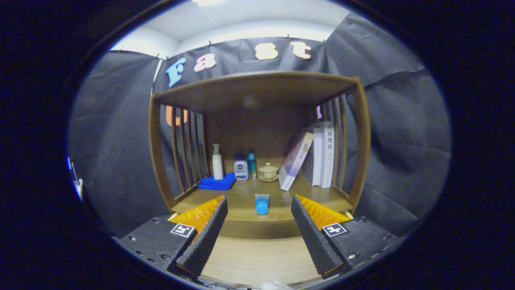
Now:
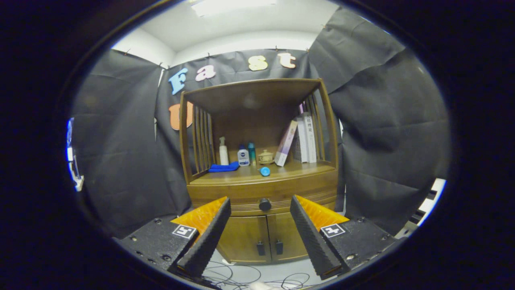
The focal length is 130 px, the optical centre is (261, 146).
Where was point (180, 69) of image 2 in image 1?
[178, 59]
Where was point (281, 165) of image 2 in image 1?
[285, 189]
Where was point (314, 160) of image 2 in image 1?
[327, 185]
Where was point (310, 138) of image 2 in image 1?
[327, 157]
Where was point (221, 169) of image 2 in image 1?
[212, 187]
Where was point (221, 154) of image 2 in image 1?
[215, 165]
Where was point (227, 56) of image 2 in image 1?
[231, 43]
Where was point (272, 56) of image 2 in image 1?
[283, 44]
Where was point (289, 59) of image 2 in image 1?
[303, 49]
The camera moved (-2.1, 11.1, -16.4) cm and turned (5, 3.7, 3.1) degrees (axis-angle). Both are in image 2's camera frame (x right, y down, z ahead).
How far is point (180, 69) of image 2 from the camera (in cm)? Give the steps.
Match in image 1: (178, 59)
Lens distortion: too large to triangulate
Estimated depth ≈ 99.0 cm
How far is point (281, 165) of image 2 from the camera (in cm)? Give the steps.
Match in image 1: (285, 189)
Lens distortion: too large to triangulate
Estimated depth ≈ 58.3 cm
